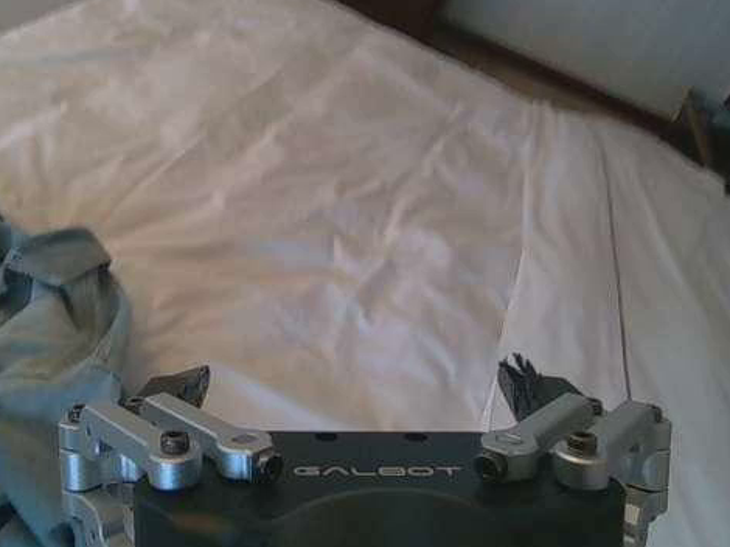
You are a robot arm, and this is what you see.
(1) Range to the point at [213, 322]?
Options: 319 centimetres | 159 centimetres | 640 centimetres | 80 centimetres
Solution: 80 centimetres
(2) In this picture, how far from the camera is the point at [586, 67]?
Options: 47 centimetres | 91 centimetres | 176 centimetres | 341 centimetres
Solution: 341 centimetres
(3) At what distance from the camera does the point at [33, 75] appear?
Options: 149 centimetres | 100 centimetres
Solution: 100 centimetres
(4) Which is farther from the spot the photo was taken from, the point at [208, 135] or the point at [536, 121]?
Options: the point at [536, 121] | the point at [208, 135]
Solution: the point at [536, 121]
(5) what depth is the point at [308, 135] at
Options: 243 centimetres | 116 centimetres
Solution: 116 centimetres
